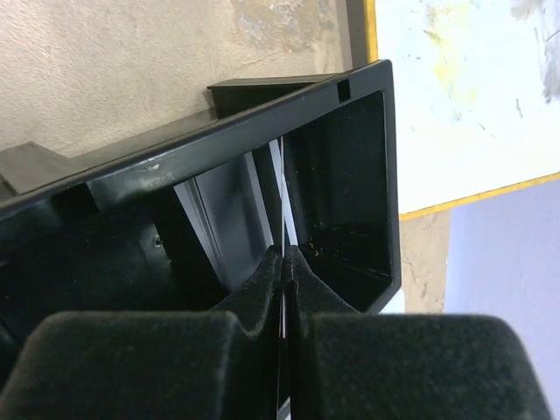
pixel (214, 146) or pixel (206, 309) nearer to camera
Checking pixel (214, 146) against pixel (206, 309), the one with less depth is pixel (214, 146).

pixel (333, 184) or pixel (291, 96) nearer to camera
Checking pixel (333, 184) against pixel (291, 96), the one with less depth is pixel (291, 96).

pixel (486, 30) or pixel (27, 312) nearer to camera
Checking pixel (486, 30) against pixel (27, 312), the one with less depth is pixel (27, 312).

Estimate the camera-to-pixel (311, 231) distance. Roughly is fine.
From the lens, pixel (311, 231) is about 211 millimeters away.

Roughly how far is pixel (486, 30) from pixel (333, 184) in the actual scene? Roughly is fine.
The straight-line distance between pixel (486, 30) and pixel (333, 184) is 152 millimeters.

